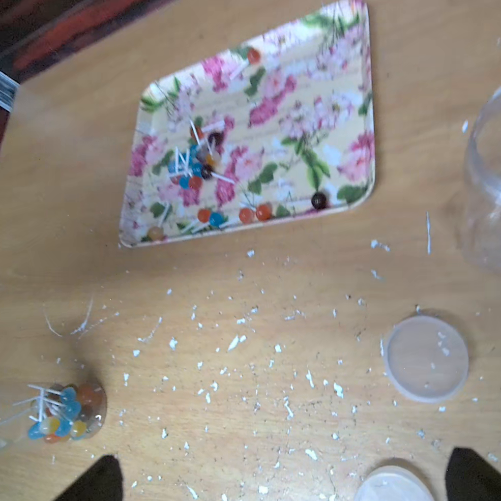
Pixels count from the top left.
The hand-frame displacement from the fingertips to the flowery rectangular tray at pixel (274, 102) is 1 centimetre to the left, 8 centimetres up and 34 centimetres forward.
